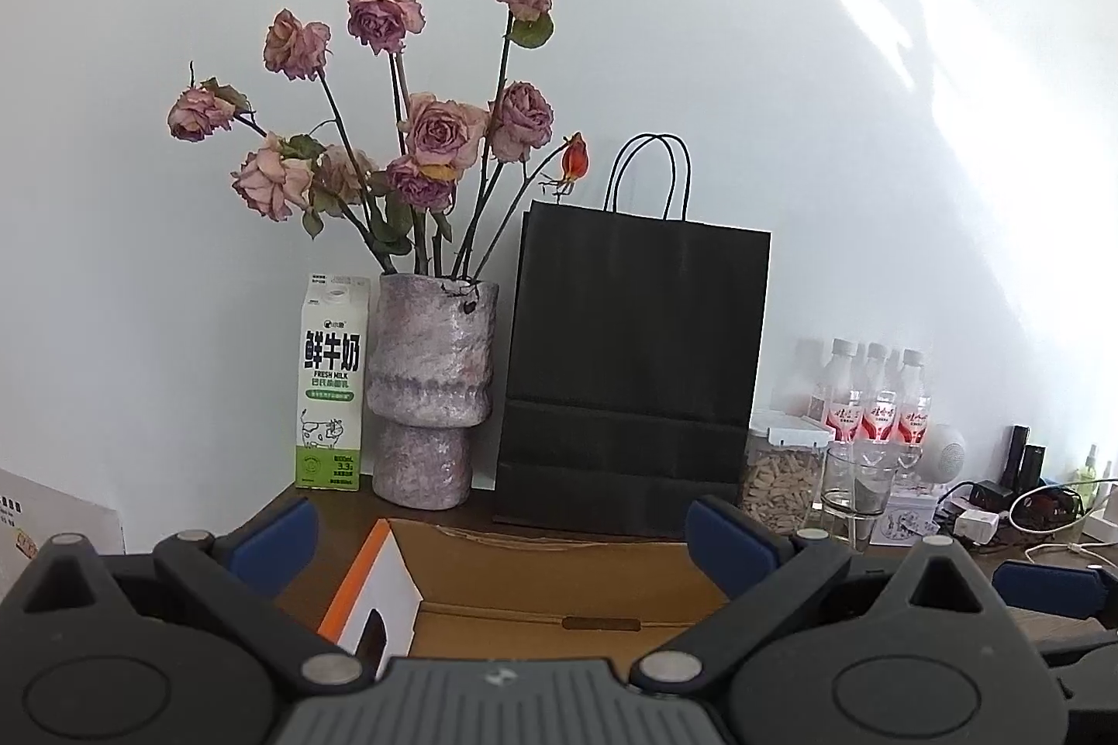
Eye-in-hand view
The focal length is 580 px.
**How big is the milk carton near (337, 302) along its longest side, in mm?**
approximately 234 millimeters

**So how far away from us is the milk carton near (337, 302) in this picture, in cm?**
approximately 59.8 centimeters

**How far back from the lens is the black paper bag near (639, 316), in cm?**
approximately 57.2 centimeters

